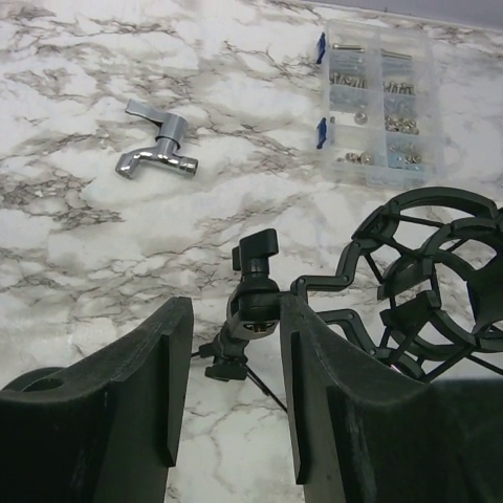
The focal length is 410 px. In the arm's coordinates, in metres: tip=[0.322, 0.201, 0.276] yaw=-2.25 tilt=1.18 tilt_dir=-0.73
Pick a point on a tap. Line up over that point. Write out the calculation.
Tap: at (156, 147)
Going straight down, the gripper lands at: (215, 356)
Offset right in the image ~ -0.066 m
Offset up in the image ~ 0.214 m
Image right, in the arm's axes = (cos(yaw), sin(yaw)) = (cos(-2.25), sin(-2.25)) = (-0.628, -0.778)
Image up, in the arm's axes = (-sin(yaw), cos(yaw)) = (0.778, -0.628)
Move = offset right * image right + offset up * image up = -0.066 * (-0.628, -0.778) + 0.214 * (0.778, -0.628) = (0.208, -0.083) m
Goal = tip + move = (0.322, 0.201) + (0.208, -0.083) = (0.530, 0.118) m
Distance to move = sqrt(0.208**2 + (-0.083)**2) = 0.224 m
Lined up already (within 0.02 m)? 0.224 >= 0.02, so no
